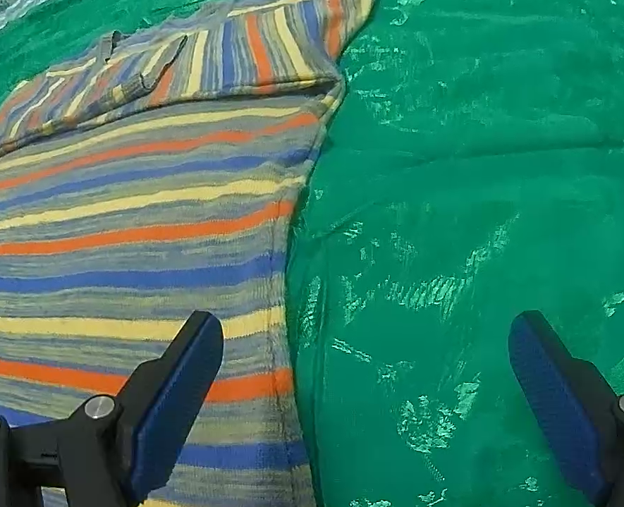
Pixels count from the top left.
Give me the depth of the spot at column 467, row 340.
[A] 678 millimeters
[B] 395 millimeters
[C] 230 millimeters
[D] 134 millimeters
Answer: [D] 134 millimeters
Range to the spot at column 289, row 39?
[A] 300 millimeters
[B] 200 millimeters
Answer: [A] 300 millimeters
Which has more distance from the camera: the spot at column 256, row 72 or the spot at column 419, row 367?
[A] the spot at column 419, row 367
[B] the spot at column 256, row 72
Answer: [B] the spot at column 256, row 72
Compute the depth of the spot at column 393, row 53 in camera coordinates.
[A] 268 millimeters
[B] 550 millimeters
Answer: [A] 268 millimeters
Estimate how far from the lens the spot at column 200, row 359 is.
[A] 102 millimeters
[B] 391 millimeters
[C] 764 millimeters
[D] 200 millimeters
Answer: [A] 102 millimeters
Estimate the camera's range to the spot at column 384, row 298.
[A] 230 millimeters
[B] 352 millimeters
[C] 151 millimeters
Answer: [C] 151 millimeters
